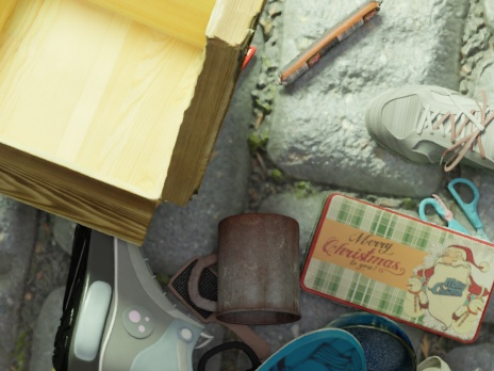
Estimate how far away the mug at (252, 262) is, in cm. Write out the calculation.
Opposite edges: (257, 212), (257, 326)
Actual span across the line of sight: about 12.0 cm
Span in pixels = 326 - 212 = 114 px
Focal length: about 980 px
Distance from the camera = focal length * actual span / span in pixels = 980 * 12.0 / 114 = 103.2 cm
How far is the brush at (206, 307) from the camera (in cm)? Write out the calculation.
Opposite edges: (203, 255), (263, 359)
Actual span across the line of sight: about 13.1 cm
Span in pixels = sqrt((263 - 203)^2 + (359 - 255)^2) = 120 px
Distance from the camera = focal length * actual span / span in pixels = 980 * 13.1 / 120 = 107.0 cm
